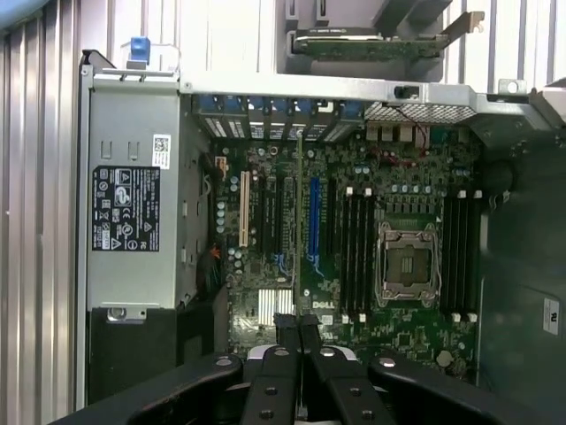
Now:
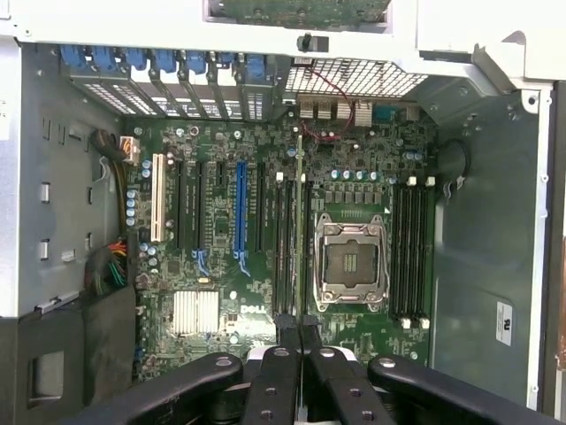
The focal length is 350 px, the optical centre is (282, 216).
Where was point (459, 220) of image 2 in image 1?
[504, 229]
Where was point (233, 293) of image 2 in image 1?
[306, 291]
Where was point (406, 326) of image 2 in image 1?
[456, 319]
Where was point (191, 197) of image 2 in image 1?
[271, 208]
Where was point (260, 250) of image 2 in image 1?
[331, 253]
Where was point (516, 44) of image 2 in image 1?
[563, 89]
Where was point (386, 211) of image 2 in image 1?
[438, 219]
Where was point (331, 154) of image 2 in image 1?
[390, 170]
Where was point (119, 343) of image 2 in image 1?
[222, 332]
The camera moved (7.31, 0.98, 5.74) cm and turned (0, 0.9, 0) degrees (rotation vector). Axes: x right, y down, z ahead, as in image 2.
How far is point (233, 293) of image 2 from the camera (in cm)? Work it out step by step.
Same point in image 1: (306, 291)
Lens distortion: small
With the camera's turn undone = (306, 291) rotated by (0, -0.9, 0) degrees = (300, 291)
Shift in x = 300 - 233 = 67 px
Pixels from centre = 300 - 282 = 18 px
Depth = (focal length × move right - pixels from centre × move ahead) / shift = (350 × 7.31 - 18 × 5.74) / 67 = (2558.5 - 103.32) / 67 = 2455.18 / 67 = 36.6 cm
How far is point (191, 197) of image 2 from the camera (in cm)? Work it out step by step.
Same point in image 1: (271, 208)
Lens distortion: small
With the camera's turn undone = (271, 208) rotated by (0, -0.9, 0) degrees = (265, 208)
Shift in x = 265 - 191 = 74 px
Pixels from centre = 265 - 282 = -17 px
Depth = (focal length × move right - pixels from centre × move ahead) / shift = (350 × 7.31 - (-17) × 5.74) / 74 = (2558.5 - (-97.58)) / 74 = 2656.08 / 74 = 35.9 cm
